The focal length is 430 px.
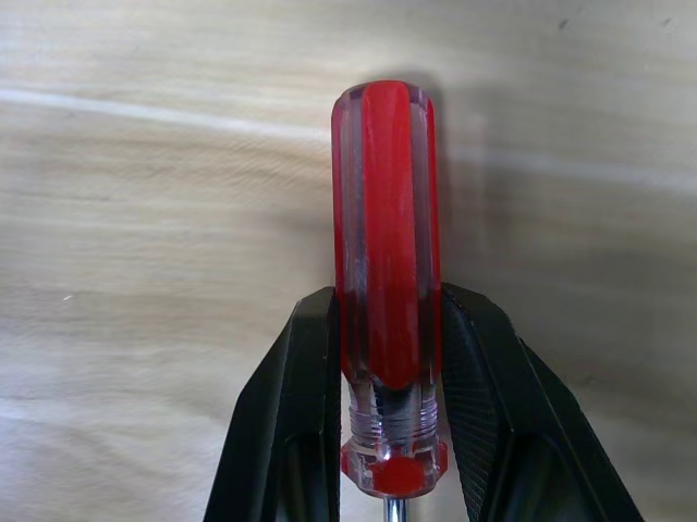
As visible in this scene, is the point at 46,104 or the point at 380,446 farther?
the point at 46,104

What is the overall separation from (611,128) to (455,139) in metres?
0.039

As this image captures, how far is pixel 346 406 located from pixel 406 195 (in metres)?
0.054

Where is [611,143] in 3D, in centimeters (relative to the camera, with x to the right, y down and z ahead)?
(6.5, -3.0, 10.4)

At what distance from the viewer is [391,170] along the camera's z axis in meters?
0.085

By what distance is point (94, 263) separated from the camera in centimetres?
11.1

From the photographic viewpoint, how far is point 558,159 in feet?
0.332

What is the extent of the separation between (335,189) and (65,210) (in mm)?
75

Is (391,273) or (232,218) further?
(232,218)

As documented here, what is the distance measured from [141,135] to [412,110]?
71mm

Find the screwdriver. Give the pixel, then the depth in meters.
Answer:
[388,295], 0.085 meters

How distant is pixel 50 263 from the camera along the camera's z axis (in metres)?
0.111

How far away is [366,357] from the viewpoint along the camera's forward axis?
8.8 centimetres

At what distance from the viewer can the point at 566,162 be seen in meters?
0.102

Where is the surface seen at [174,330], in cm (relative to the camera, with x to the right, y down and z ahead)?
(-4.4, 1.6, 10.9)

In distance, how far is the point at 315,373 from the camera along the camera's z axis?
0.068m

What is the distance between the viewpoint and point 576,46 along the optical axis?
0.105m
